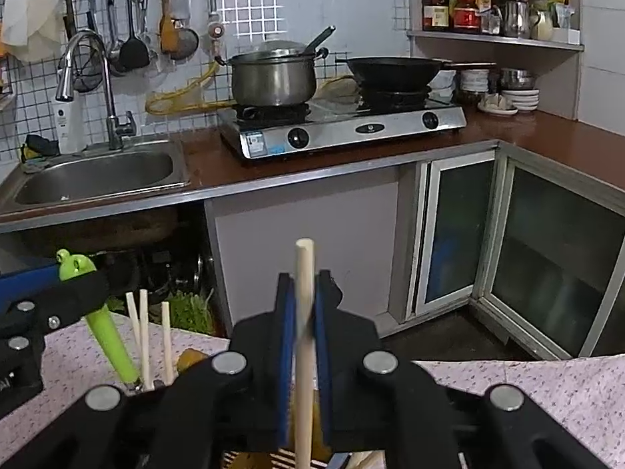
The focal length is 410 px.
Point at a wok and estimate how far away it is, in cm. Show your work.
Position in the image: (379, 74)
Edge pixels: (352, 74), (436, 74)
Size in the image = 436 - 352 = 84 px
True size ≈ 26.7 cm
Distance = focal length × true size / size in the image = 410 × 26.7 / 84 = 130.3 cm
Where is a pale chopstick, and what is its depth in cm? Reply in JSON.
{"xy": [301, 305], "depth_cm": 11.5}
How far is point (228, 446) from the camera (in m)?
0.067
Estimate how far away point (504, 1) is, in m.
1.516
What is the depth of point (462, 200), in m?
1.250
